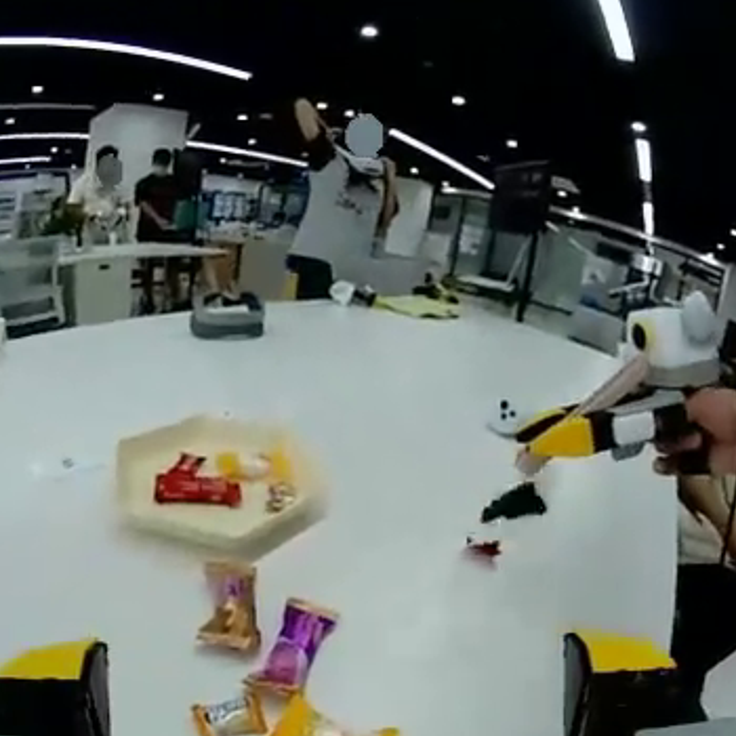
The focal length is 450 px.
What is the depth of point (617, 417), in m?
0.27
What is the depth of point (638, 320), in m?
0.29
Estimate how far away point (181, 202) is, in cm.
333.3
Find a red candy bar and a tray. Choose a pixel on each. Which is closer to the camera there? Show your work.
Red candy bar: at (177, 486), depth ≈ 40.2 cm
Tray: at (205, 528), depth ≈ 34.3 cm
Compare the depths: 34.3 < 40.2
Closer to the camera: tray
